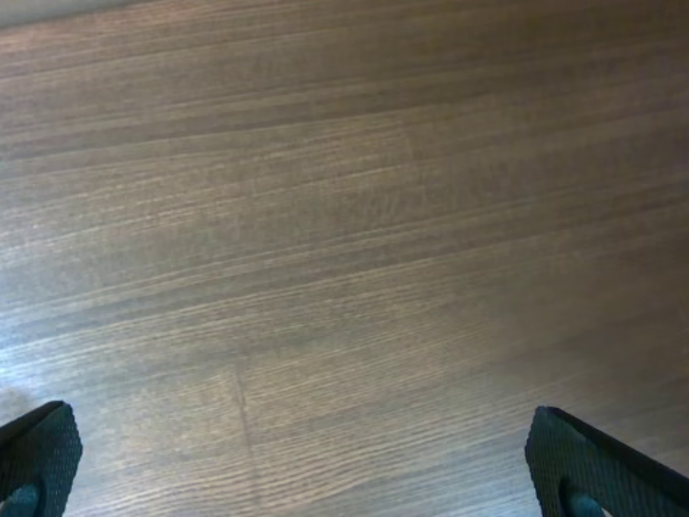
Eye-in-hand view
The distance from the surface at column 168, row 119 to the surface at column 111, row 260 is 11.3 cm.
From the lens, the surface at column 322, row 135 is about 35.4 cm away.
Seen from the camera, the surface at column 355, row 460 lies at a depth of 31.6 cm.
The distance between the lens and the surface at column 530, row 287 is 35.9 cm.
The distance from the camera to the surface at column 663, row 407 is 35.9 cm.
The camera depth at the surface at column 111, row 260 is 31.2 cm.
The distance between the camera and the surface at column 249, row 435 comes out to 30.7 cm.
